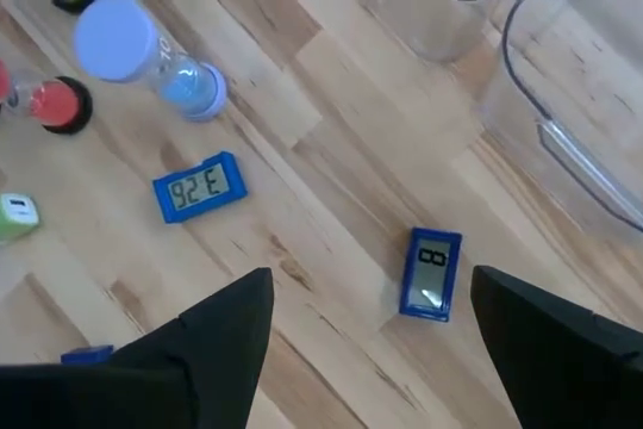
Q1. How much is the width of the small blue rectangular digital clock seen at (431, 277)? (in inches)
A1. 1.4 in

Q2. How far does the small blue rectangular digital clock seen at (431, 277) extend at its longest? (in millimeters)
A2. 61 mm

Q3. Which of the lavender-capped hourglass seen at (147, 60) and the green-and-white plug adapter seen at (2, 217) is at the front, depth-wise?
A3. The lavender-capped hourglass

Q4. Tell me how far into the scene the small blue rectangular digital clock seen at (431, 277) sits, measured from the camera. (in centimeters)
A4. 26.7 cm

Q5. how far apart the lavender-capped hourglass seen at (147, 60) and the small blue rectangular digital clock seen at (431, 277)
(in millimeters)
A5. 217 mm

